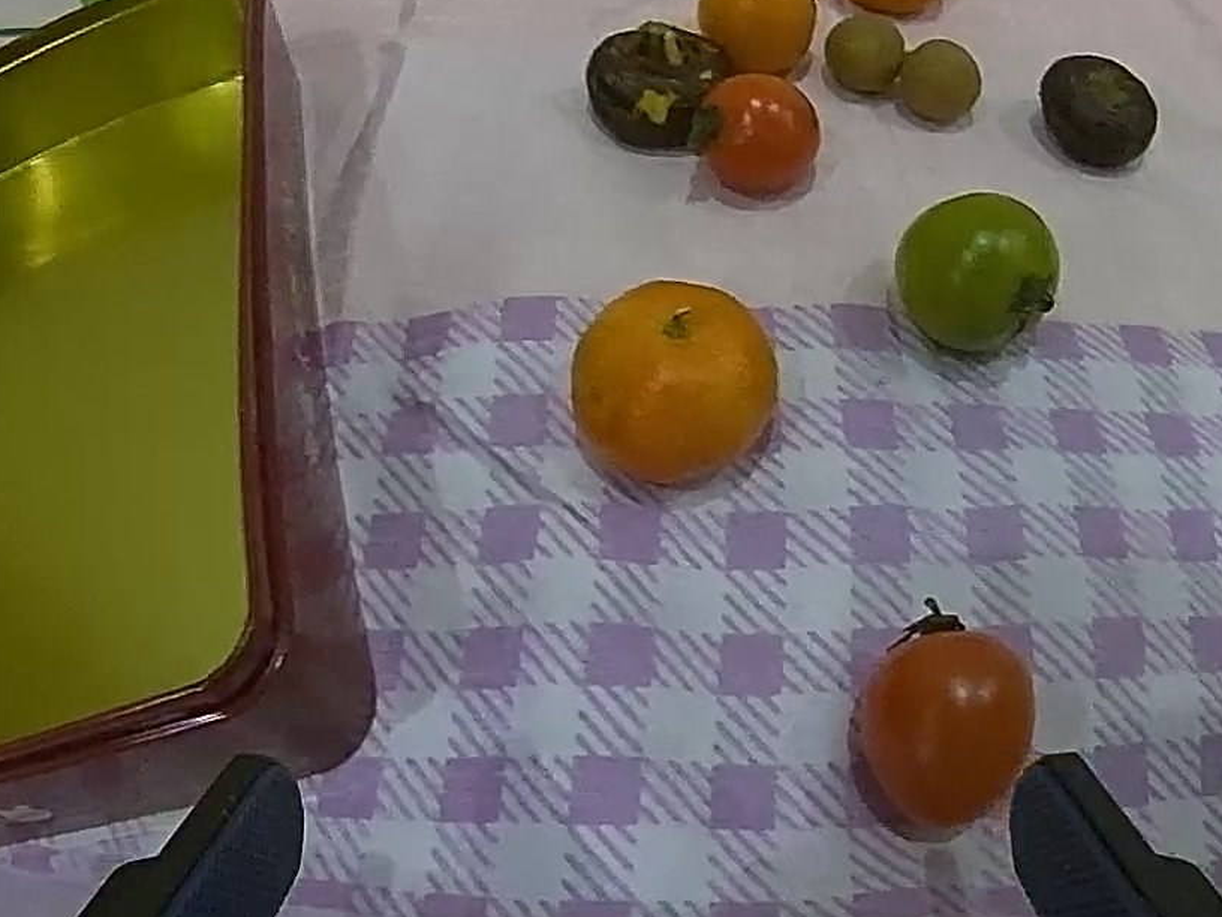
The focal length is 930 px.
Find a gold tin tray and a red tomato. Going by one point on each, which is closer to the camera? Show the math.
Gold tin tray: pixel (27, 523), depth ≈ 19.2 cm
Red tomato: pixel (950, 700), depth ≈ 14.3 cm
Depths: 14.3 < 19.2
Closer to the camera: red tomato
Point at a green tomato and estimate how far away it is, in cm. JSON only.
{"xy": [975, 259], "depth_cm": 18.1}
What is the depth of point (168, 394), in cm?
20.7
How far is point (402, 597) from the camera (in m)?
0.183
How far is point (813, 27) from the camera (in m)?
0.265
